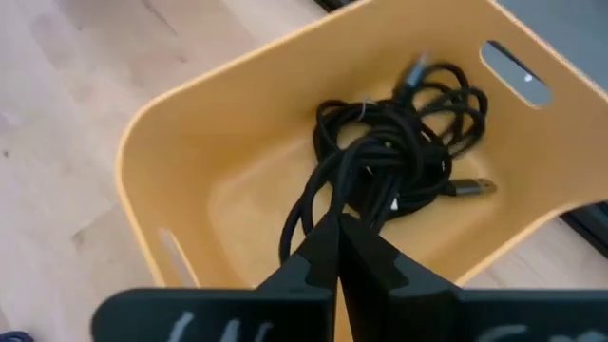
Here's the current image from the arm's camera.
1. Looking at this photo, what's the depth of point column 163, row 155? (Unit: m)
about 0.149 metres
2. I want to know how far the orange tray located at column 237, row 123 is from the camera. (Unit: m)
about 0.172 metres
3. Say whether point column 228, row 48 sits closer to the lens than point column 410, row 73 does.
no
